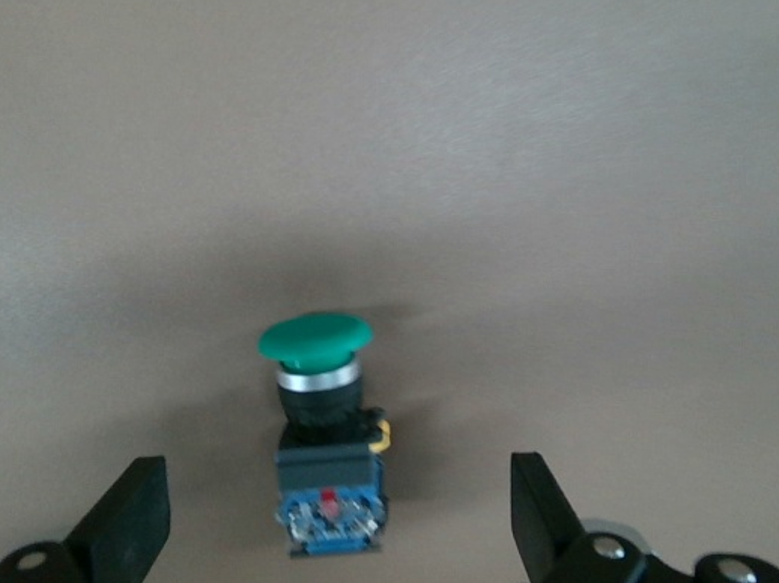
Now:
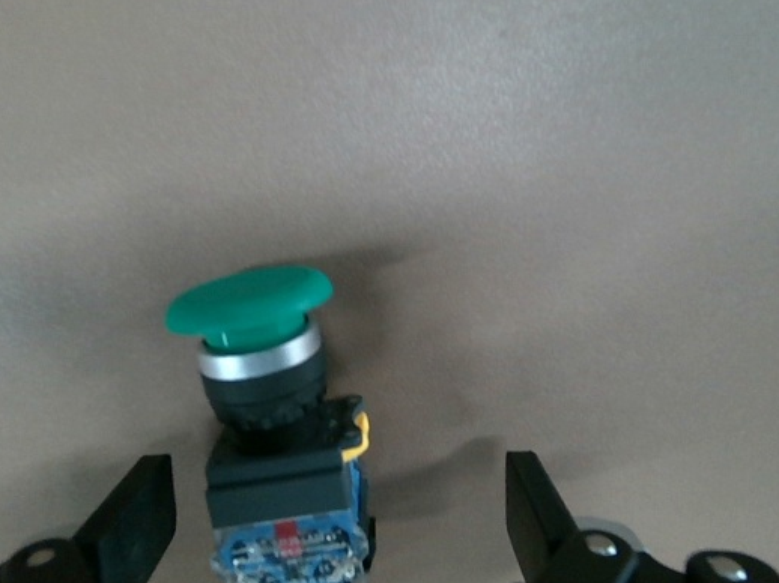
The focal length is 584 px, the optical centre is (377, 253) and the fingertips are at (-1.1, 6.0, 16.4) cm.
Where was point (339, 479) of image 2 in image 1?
[366, 465]
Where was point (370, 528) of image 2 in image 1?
[385, 500]
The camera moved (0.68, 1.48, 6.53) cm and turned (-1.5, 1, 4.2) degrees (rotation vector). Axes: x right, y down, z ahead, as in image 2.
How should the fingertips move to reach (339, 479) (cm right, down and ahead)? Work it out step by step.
Same point in image 1: (366, 465)
Lens distortion: small
With the camera's turn undone = (366, 465) rotated by (1.5, -1, -4.2) degrees = (371, 449)
Shift in x = 371 − 339 = 32 px
Pixels from centre = 371 − 377 = -6 px
Depth = (focal length × move right − pixels from centre × move ahead) ÷ shift = (584 × 0.68 − (-6) × 6.53) ÷ 32 = (397.12 − (-39.18)) ÷ 32 = 436.3 ÷ 32 = 13.6 cm
Right of the camera = (x − centre x) × depth ÷ focal length = (339 − 377) × 13.6 ÷ 584 = -0.9 cm
Down from the camera = (y − centre y) × depth ÷ focal length = (479 − 253) × 13.6 ÷ 584 = 5.3 cm
Offset = (right, down, depth) − fingertips = (-0.9, 5.3, 13.6) − (-1.1, 6.0, 16.4) = (0.2, -0.7, -2.8) cm
Would closing now pinch that exact spot? maybe
